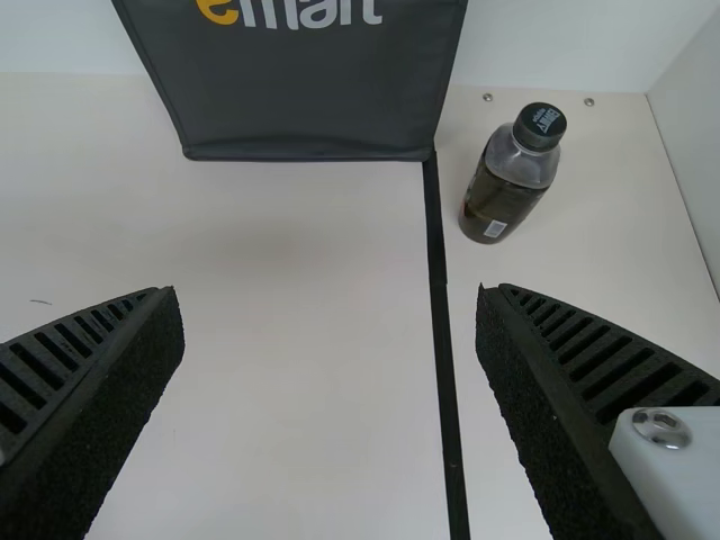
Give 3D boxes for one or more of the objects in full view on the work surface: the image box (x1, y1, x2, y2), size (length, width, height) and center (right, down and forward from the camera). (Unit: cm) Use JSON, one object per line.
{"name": "dark plastic bottle", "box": [459, 102, 567, 244], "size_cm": [6.2, 5.0, 16.3], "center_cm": [13.9, -8.0, 42.7]}

